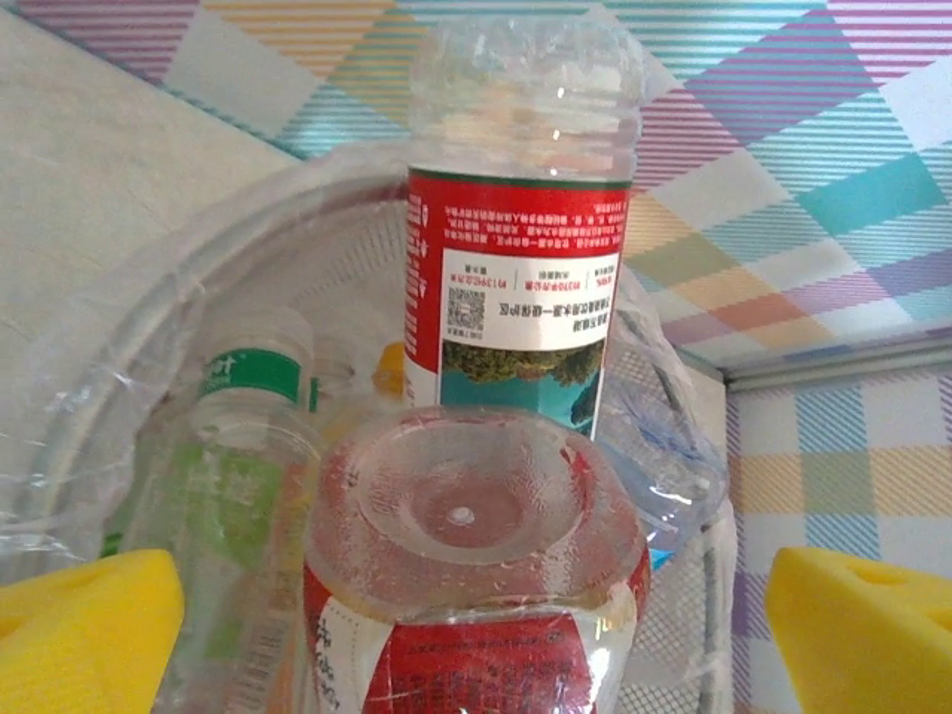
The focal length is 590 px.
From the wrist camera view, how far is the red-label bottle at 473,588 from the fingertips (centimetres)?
The fingertips are 0.5 cm from the red-label bottle at 473,588.
